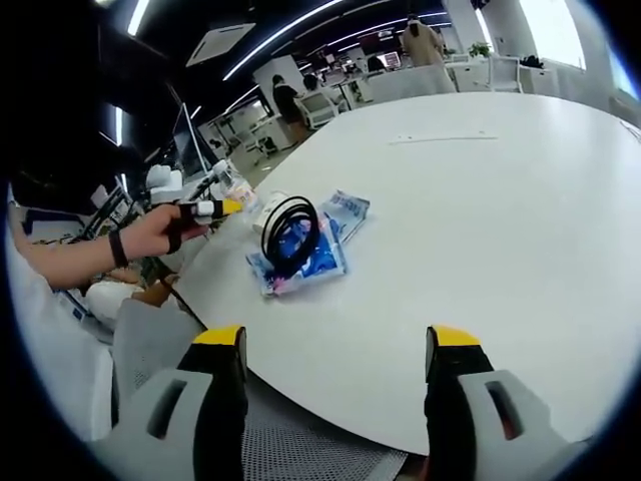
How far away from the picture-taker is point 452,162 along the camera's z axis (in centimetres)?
34.1

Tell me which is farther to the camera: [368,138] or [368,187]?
[368,138]

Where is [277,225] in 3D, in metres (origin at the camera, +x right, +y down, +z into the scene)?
(-0.082, -0.015, 0.334)

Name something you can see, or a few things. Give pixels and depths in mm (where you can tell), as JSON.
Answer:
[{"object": "cable", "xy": [289, 234]}, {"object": "cup", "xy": [268, 208]}, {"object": "bottle", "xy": [234, 184], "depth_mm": 388}]

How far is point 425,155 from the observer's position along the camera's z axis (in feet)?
1.30

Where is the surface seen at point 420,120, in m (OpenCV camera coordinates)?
(0.291, -0.366, 0.562)

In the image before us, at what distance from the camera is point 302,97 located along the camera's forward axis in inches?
95.39

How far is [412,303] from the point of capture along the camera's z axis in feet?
0.67

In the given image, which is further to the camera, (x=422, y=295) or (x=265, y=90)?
(x=265, y=90)

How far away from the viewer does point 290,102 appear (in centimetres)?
299.2

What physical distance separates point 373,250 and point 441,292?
0.363ft

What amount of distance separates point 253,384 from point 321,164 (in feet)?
1.79

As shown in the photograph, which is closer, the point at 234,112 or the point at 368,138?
the point at 368,138

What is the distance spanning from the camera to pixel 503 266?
174 millimetres

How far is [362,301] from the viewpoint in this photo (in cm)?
23.1

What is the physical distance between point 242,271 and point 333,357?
252 mm

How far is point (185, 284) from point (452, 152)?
69.7cm

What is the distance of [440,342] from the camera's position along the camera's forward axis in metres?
0.08
